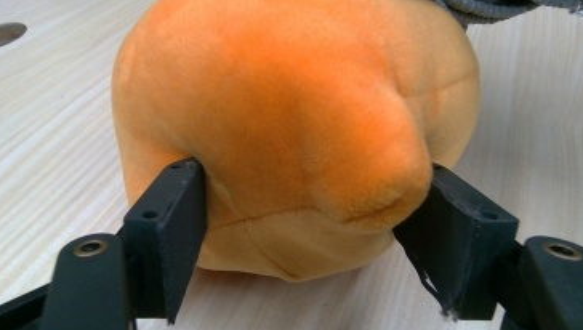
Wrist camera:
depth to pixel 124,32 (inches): 11.7
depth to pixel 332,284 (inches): 5.7
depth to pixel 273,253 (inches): 4.3
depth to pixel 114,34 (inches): 11.6
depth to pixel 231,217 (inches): 3.8
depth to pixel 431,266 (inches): 3.3
